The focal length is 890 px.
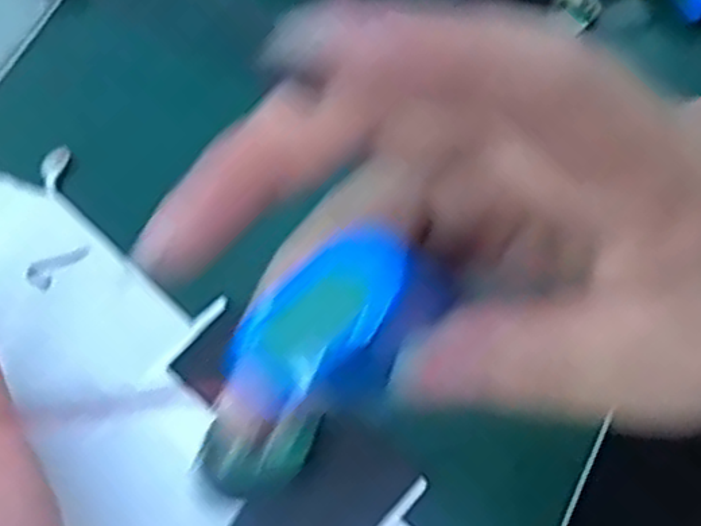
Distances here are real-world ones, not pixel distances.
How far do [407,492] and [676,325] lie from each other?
166mm

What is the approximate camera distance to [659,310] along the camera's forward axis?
183 millimetres

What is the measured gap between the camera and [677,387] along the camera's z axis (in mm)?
186

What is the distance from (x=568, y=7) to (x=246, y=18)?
0.147 meters

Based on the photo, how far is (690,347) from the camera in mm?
184

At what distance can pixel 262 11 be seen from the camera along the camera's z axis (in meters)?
0.411

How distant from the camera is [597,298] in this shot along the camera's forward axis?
18.6 cm

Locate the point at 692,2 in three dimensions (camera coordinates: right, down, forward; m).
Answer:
(0.150, -0.115, 0.391)

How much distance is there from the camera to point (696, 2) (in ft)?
1.280

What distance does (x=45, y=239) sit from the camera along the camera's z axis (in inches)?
14.70

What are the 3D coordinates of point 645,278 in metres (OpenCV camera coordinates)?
(0.060, 0.003, 0.182)

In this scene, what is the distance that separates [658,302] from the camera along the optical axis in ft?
0.599

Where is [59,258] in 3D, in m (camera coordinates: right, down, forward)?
(-0.123, -0.002, 0.376)

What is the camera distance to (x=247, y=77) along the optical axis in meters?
0.420
